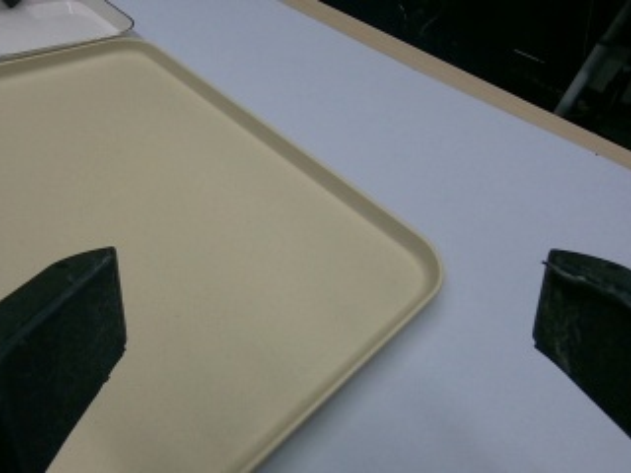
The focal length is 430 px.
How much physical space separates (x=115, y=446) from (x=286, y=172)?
0.208 m

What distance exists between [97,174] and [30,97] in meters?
0.118

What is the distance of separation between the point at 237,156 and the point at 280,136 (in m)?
0.037

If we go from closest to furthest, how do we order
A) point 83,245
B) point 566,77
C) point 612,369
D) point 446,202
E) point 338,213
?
point 612,369 → point 83,245 → point 338,213 → point 446,202 → point 566,77

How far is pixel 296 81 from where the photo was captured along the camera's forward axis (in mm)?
420

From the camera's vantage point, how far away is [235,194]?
29.4 cm

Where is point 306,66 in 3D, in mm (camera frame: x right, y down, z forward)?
(-10, -179, 448)

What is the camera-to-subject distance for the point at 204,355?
21.1 centimetres

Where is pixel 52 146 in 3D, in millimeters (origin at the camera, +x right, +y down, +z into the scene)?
(-191, -65, 299)

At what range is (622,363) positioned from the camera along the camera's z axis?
7.3 cm

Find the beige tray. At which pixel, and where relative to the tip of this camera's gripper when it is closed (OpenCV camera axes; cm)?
[119, 198], offset (-13.2, -3.2, 16.3)

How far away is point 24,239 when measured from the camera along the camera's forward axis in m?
0.241

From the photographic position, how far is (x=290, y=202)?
0.297 m

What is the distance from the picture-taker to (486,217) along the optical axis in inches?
12.67

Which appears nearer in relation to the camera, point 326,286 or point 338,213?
point 326,286

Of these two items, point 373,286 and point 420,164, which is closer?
point 373,286

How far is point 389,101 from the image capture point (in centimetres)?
42.0

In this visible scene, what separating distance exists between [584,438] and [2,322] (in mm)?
252
